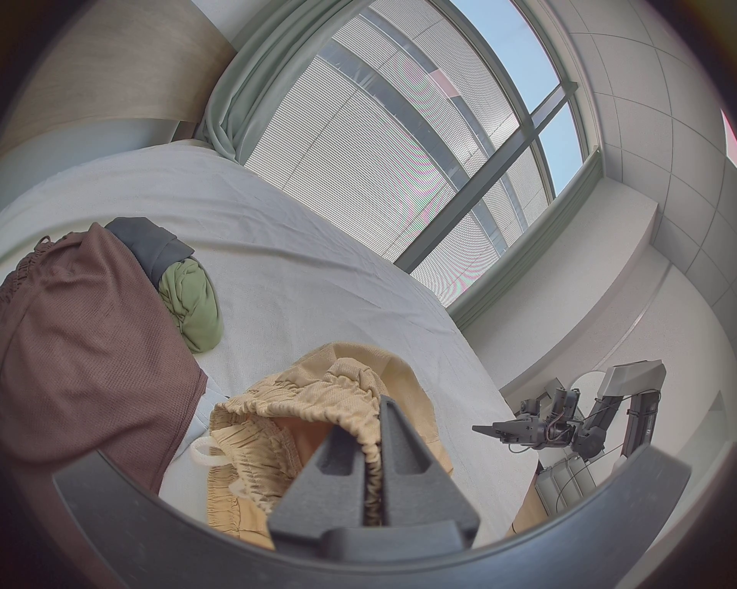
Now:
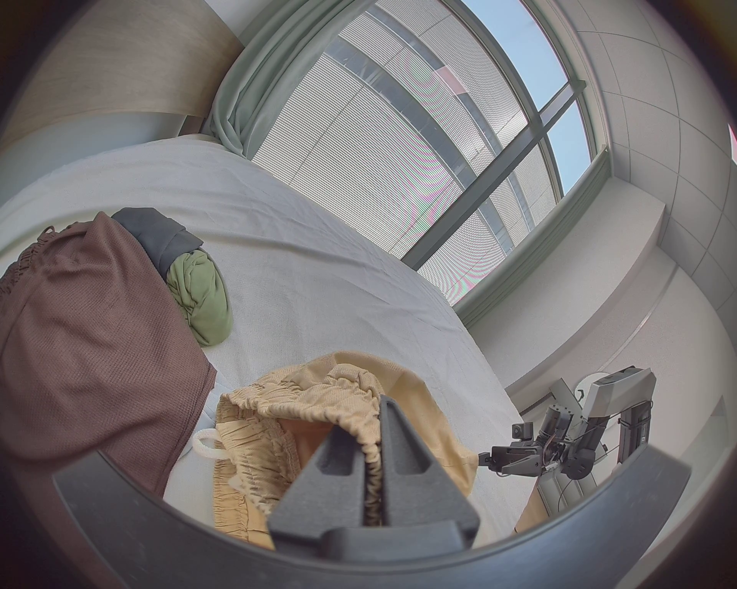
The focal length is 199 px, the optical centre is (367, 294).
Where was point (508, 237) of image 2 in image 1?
[502, 238]
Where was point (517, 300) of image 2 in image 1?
[510, 301]
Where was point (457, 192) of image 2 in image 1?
[451, 194]
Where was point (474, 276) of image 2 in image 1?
[469, 277]
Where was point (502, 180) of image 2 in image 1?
[495, 181]
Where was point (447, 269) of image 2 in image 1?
[441, 271]
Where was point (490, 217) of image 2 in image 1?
[483, 218]
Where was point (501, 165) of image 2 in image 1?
[493, 167]
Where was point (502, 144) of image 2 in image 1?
[495, 146]
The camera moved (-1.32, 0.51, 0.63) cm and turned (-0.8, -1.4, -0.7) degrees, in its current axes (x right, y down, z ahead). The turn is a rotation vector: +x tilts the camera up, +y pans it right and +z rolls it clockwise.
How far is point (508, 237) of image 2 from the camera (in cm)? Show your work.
In image 1: (502, 238)
Lens distortion: too large to triangulate
Depth by eye ≈ 155.8 cm
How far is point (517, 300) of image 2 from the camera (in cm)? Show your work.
In image 1: (510, 301)
Lens distortion: too large to triangulate
Depth by eye ≈ 177.7 cm
